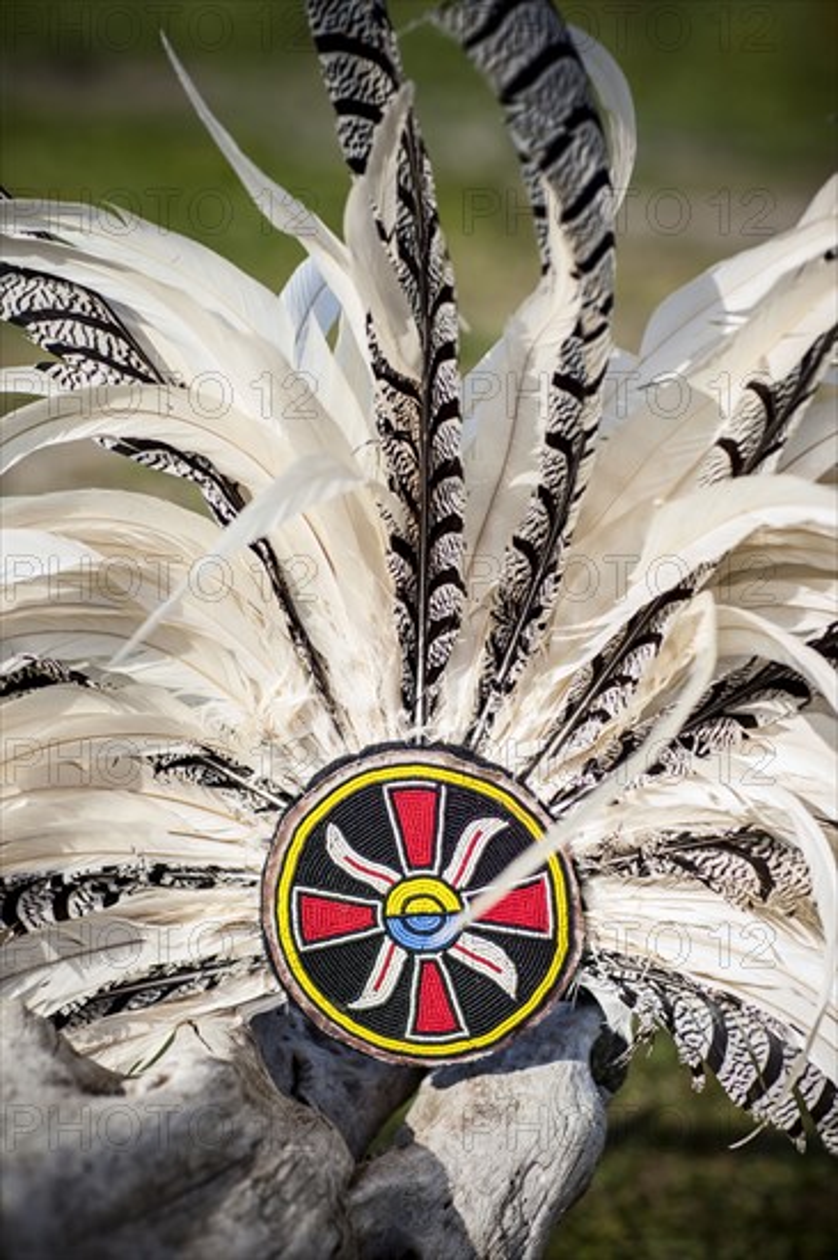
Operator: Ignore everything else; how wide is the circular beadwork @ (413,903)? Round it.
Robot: It measures about 10 cm.
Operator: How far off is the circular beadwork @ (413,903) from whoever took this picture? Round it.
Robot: Approximately 78 cm.
